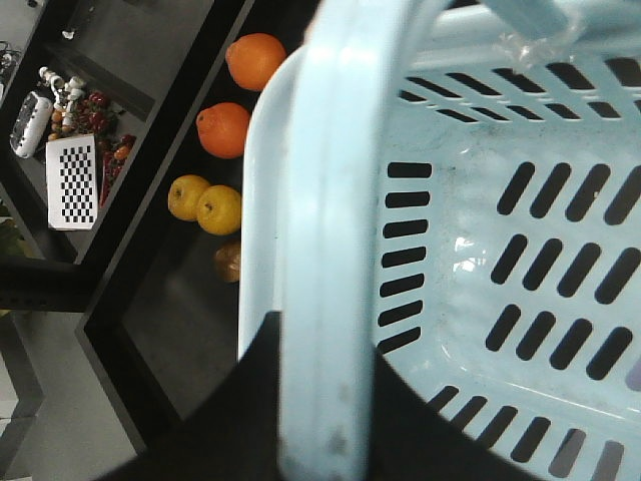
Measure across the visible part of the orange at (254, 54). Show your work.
Actual span ≈ 9.0 cm
Opposite edges: (235, 81), (269, 35)
Span in pixels = √((269 − 235)² + (81 − 35)²) = 57 px
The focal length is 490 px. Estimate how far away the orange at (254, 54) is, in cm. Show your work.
Distance from the camera = focal length × actual span / span in pixels = 490 × 9.0 / 57 = 77.4 cm
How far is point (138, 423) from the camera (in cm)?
80.1
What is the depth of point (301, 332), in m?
0.099
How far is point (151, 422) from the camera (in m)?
0.811
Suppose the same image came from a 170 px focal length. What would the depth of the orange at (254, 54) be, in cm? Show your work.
Distance from the camera = focal length × actual span / span in pixels = 170 × 9.0 / 57 = 26.8 cm
